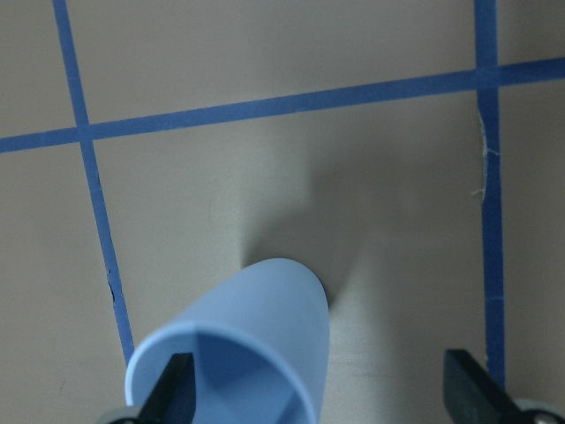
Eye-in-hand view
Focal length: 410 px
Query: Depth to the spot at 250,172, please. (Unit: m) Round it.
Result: 0.24 m
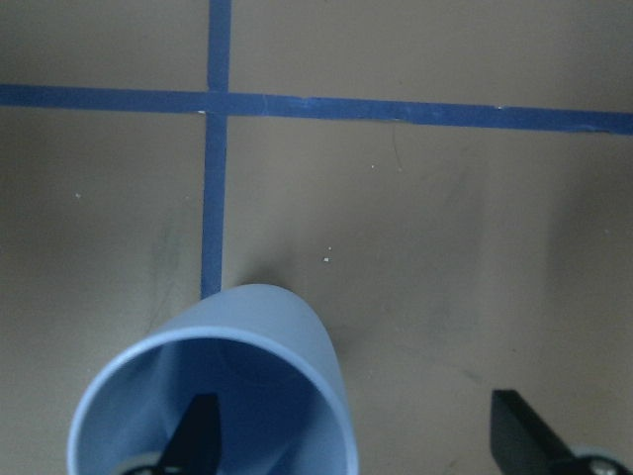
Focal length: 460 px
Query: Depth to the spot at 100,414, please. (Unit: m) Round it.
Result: 0.13 m
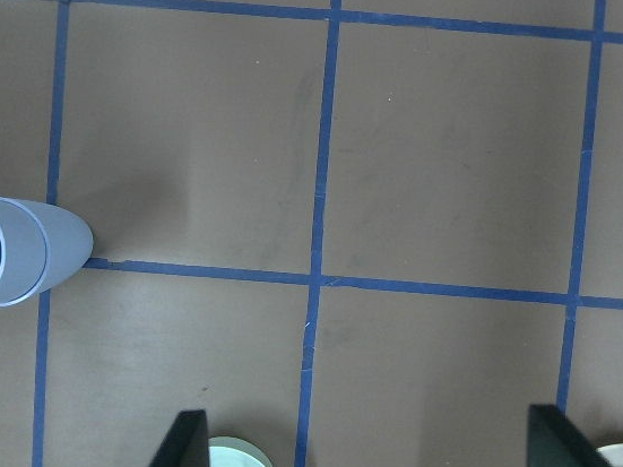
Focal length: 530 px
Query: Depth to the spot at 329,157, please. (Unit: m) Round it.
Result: 0.48 m
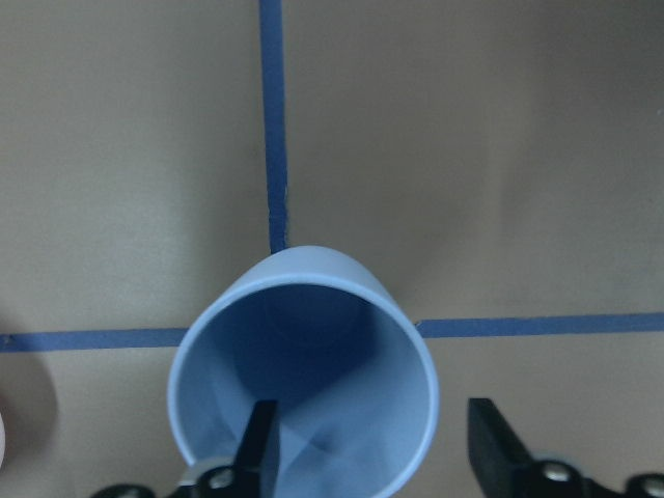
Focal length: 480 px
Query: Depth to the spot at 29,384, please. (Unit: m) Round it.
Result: 0.25 m
